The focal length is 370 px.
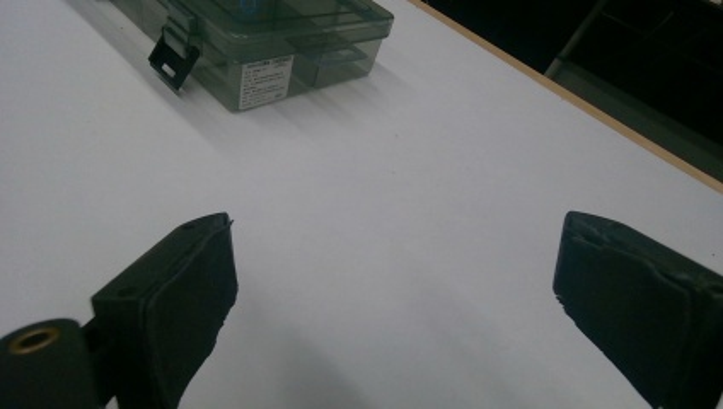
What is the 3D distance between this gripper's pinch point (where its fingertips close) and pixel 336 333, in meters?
0.054

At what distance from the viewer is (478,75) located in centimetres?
35.8

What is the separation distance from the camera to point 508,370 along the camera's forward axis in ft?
0.510

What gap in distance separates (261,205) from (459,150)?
148mm

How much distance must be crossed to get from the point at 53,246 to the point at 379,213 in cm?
13.5

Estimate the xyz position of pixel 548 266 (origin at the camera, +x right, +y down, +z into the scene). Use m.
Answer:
(0.105, 0.034, 0.206)

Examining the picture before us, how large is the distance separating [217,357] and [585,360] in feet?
0.531

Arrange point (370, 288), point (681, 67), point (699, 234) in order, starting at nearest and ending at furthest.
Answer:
point (370, 288)
point (699, 234)
point (681, 67)

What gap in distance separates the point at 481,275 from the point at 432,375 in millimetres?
63

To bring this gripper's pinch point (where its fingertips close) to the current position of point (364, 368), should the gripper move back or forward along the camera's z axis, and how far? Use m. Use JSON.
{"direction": "forward", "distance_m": 0.025}

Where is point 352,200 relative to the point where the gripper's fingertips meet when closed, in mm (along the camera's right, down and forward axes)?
(-13, -11, 81)

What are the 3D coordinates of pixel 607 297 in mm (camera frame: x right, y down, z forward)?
(51, 19, 76)

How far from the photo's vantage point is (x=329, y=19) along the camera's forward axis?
226 millimetres

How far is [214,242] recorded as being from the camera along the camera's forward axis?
8.1cm

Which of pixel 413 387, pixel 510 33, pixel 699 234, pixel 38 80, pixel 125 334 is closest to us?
pixel 125 334

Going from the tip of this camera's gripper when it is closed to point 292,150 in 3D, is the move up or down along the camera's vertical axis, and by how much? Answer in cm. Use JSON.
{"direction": "up", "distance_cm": 3.9}

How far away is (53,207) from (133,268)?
0.109m

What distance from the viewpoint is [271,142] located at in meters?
0.204

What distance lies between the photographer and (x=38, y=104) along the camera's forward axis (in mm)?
174

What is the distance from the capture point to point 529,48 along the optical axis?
5.197 ft

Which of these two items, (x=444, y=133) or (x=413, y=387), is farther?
(x=444, y=133)

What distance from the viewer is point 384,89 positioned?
0.283m

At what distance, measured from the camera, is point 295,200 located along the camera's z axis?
0.597ft

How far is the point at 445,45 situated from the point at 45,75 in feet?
1.110

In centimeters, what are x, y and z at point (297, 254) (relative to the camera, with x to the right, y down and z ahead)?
(-2.7, 2.1, 16.1)

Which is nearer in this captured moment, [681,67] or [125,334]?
[125,334]

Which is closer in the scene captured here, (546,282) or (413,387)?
(413,387)
